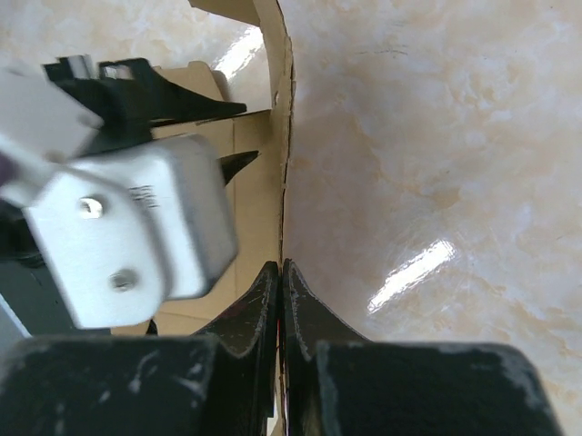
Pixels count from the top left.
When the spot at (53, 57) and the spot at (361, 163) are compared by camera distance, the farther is the spot at (53, 57).
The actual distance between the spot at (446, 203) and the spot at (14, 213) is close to 0.25 meters.
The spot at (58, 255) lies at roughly 0.09 meters from the camera.
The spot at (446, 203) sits 0.26 meters from the camera.
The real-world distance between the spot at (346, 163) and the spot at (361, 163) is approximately 0.01 meters.
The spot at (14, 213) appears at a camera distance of 0.14 meters.
